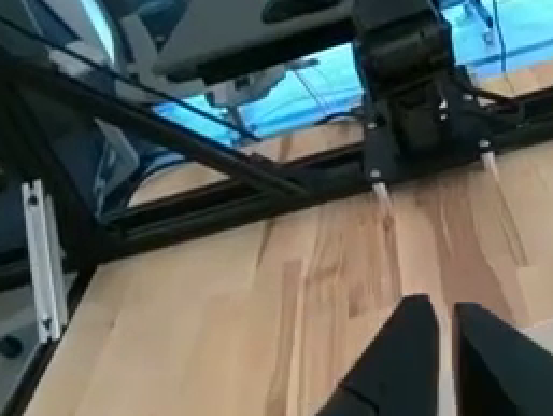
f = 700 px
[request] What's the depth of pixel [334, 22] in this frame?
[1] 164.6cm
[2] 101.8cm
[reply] 2
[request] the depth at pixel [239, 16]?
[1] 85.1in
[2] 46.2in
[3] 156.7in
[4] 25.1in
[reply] 2
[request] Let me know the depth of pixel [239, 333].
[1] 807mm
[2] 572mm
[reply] 2
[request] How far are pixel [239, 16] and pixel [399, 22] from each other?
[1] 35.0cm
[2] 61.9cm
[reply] 2
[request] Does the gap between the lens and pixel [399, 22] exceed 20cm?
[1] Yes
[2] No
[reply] 1
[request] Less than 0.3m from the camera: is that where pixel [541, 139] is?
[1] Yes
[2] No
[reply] 2
